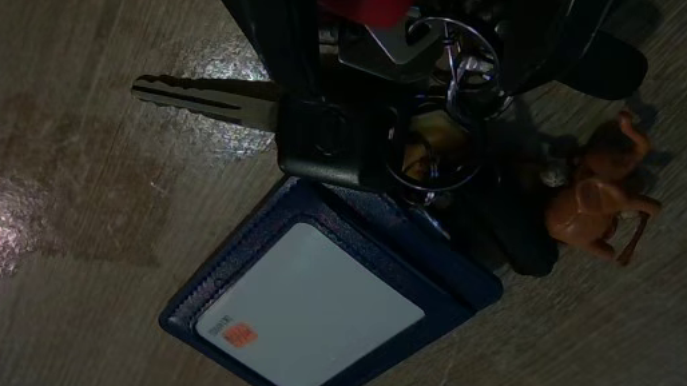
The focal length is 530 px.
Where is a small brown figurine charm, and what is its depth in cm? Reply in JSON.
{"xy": [586, 207], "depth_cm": 13.1}
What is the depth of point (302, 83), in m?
0.091
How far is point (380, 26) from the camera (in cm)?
11.4
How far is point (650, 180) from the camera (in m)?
0.142
